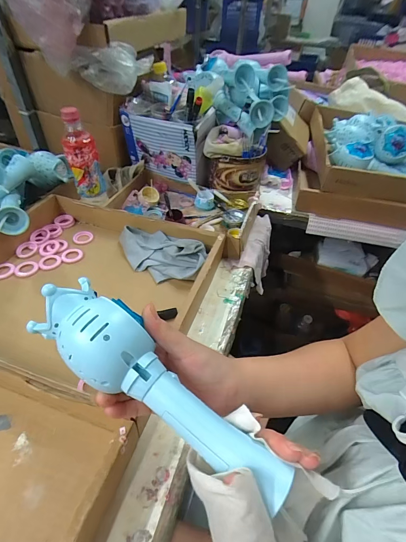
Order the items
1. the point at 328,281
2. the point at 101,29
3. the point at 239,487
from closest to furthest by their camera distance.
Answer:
the point at 239,487
the point at 101,29
the point at 328,281

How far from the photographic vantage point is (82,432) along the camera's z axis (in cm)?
32.7

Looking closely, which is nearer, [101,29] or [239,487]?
[239,487]

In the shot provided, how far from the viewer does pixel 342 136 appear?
0.713 meters

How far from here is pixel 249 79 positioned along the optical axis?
64.6 centimetres

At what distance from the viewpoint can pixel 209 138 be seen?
2.085ft

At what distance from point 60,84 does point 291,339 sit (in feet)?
3.129

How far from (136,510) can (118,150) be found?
67.3 centimetres

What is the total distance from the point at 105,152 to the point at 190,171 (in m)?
0.213

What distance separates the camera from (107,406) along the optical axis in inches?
9.66

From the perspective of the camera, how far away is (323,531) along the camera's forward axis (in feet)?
0.763

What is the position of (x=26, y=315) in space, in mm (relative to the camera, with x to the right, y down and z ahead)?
(-271, 68, 454)

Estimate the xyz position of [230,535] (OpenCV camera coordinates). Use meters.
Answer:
(0.017, 0.162, 0.181)

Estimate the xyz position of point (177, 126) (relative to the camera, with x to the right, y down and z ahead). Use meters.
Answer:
(-0.052, -0.294, 0.600)

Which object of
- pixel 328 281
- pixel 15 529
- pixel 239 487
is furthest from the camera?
pixel 328 281

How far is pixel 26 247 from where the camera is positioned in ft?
1.824

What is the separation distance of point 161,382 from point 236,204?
533 millimetres

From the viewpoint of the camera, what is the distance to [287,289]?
0.918 meters

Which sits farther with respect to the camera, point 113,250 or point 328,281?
point 328,281

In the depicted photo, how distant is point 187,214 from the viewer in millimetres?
665

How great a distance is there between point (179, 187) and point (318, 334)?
27.37 inches

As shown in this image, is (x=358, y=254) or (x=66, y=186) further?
(x=358, y=254)

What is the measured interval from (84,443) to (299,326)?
83.5cm
